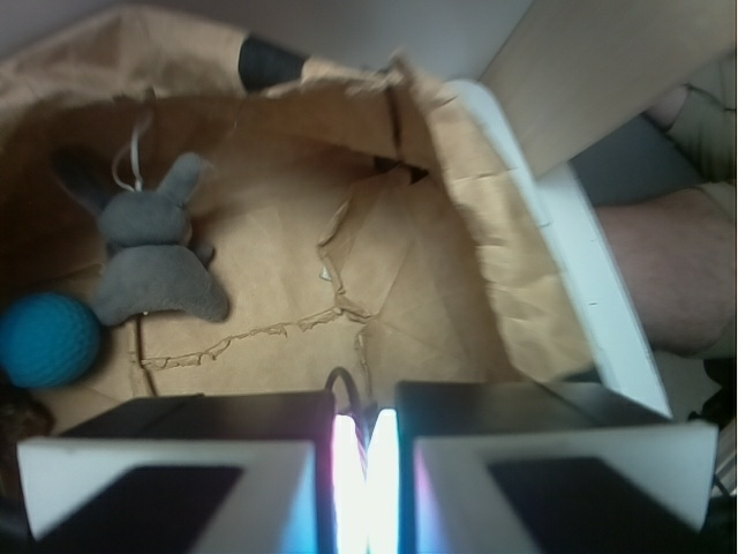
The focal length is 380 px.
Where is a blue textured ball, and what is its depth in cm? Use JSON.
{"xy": [50, 331], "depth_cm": 14.3}
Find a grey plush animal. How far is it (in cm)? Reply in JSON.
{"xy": [155, 274], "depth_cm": 15.7}
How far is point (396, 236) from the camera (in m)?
0.208
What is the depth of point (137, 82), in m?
0.116
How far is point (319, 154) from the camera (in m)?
0.205
